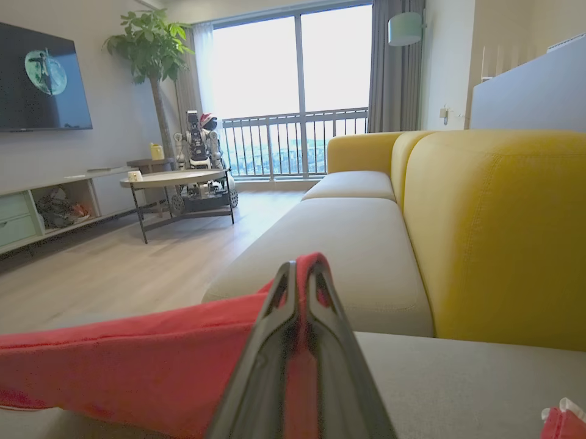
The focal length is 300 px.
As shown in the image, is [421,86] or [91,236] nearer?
[91,236]

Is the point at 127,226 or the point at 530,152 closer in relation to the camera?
the point at 530,152

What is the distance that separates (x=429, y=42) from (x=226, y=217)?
243.2 centimetres

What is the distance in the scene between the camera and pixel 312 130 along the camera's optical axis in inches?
149.89

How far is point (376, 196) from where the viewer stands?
1676mm

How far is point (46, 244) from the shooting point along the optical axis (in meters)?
2.481

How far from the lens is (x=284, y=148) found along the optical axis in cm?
397.2

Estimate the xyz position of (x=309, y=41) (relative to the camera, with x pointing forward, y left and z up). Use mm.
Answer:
(3607, -204, 2137)

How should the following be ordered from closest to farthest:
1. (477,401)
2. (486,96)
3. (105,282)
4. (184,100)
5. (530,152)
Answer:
1. (477,401)
2. (530,152)
3. (486,96)
4. (105,282)
5. (184,100)

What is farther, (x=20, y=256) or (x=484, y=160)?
(x=20, y=256)

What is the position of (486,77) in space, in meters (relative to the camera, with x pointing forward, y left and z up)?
(1.479, -0.968, 0.714)

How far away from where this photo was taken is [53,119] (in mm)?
2442

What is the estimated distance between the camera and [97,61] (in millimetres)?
2881

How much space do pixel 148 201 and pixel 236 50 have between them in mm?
2283

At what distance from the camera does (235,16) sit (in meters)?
3.576

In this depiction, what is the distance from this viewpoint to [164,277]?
1.677 m

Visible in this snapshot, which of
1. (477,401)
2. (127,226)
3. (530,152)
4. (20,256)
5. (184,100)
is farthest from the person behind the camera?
(184,100)

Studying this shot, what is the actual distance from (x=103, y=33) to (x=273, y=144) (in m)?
2.108

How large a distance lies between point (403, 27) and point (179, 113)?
9.458ft

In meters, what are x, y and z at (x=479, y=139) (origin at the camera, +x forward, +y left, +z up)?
(0.617, -0.387, 0.165)

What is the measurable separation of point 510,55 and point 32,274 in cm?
300.3

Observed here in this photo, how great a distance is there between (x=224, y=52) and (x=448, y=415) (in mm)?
4480

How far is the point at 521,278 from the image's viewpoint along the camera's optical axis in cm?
49.8
